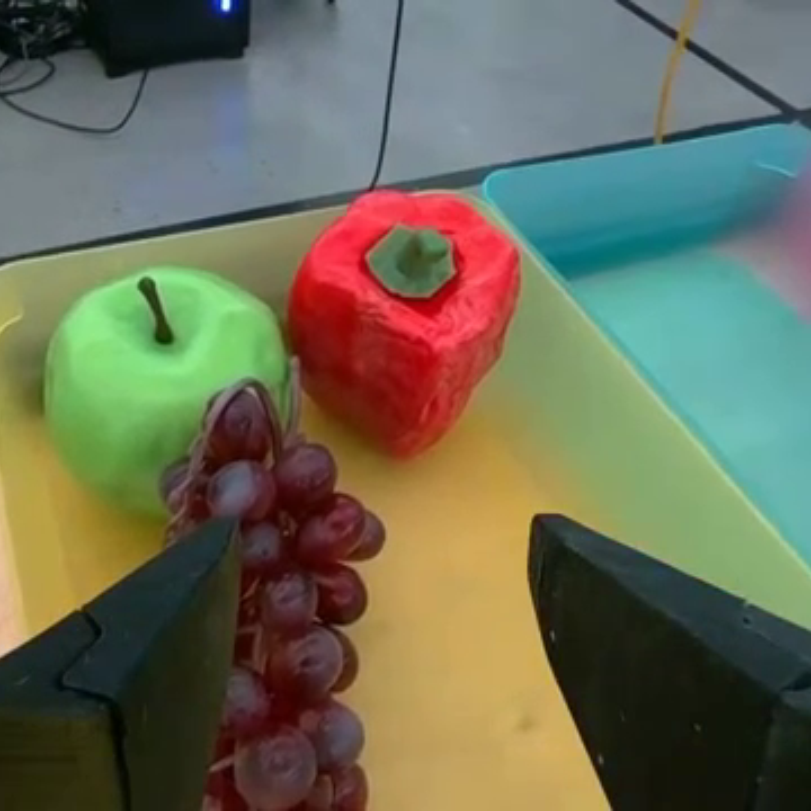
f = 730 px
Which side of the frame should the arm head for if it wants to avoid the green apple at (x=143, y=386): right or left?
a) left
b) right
b) right
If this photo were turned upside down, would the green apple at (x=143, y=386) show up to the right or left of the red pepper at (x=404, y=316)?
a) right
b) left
a) right
